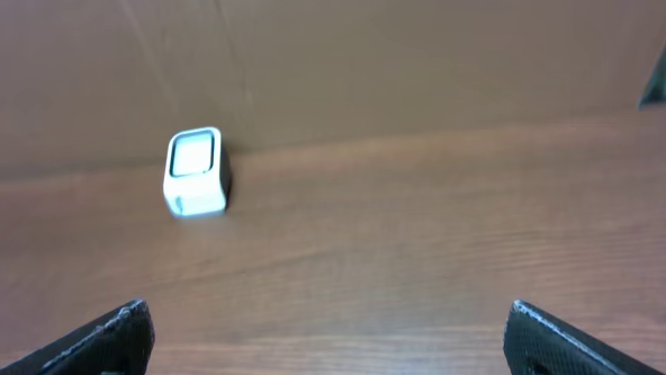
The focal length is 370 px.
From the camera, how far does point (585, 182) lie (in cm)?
51.9

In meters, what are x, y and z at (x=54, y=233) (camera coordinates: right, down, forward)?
(-0.472, 0.078, 0.604)

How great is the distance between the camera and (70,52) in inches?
23.00

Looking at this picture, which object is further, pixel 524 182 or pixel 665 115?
pixel 665 115

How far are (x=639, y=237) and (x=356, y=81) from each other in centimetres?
43.9

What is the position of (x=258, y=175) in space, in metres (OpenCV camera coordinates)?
(-0.132, -0.022, 0.642)

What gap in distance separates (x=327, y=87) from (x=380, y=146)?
140 mm

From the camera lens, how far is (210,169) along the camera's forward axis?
56.1cm

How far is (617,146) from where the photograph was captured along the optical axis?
1.850 feet

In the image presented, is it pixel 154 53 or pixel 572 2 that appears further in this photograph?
pixel 154 53

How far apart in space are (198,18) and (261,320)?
17.52 inches

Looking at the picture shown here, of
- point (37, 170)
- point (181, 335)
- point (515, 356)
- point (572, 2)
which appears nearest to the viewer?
point (515, 356)

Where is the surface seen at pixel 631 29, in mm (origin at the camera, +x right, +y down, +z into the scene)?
(447, -236, 548)

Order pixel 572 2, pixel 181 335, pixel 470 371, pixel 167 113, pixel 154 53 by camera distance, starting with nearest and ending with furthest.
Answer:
pixel 470 371 < pixel 181 335 < pixel 572 2 < pixel 154 53 < pixel 167 113

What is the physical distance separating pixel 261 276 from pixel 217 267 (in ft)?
0.226

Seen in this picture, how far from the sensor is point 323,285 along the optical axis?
45.6 centimetres

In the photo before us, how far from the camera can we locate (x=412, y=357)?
376 millimetres

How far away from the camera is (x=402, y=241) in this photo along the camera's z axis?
19.23 inches

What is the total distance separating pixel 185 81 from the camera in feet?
2.016

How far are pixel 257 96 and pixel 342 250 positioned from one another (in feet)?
1.035

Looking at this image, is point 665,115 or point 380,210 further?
point 665,115

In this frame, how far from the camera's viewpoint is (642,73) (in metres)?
0.593

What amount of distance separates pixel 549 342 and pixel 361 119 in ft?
1.971
